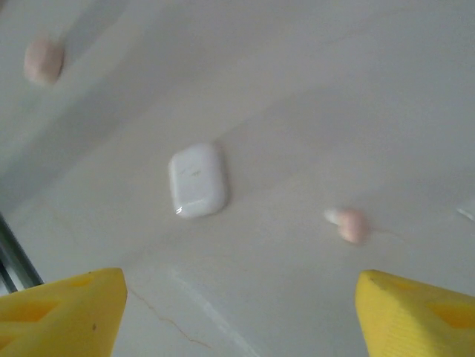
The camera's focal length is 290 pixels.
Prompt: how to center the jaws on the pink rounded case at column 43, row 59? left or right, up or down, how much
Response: 24.0 cm to the left and 4.3 cm up to line up with the pink rounded case.

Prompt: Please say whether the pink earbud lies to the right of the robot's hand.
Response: Yes

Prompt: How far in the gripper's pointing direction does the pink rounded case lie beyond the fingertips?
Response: Roughly 30.8 cm.

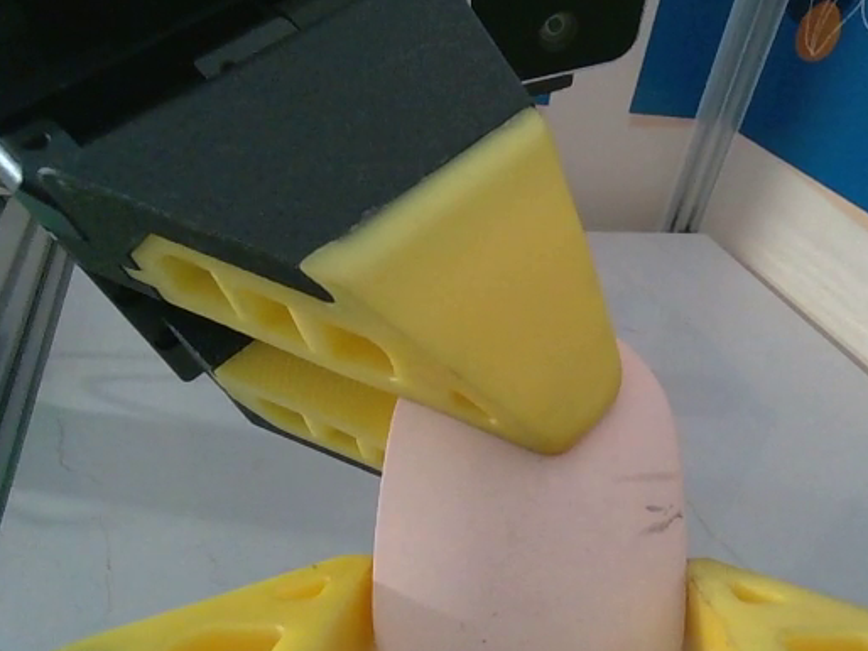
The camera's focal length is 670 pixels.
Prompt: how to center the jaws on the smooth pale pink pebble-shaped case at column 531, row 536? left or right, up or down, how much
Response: 0.0 cm to the right and 1.7 cm up to line up with the smooth pale pink pebble-shaped case at column 531, row 536.

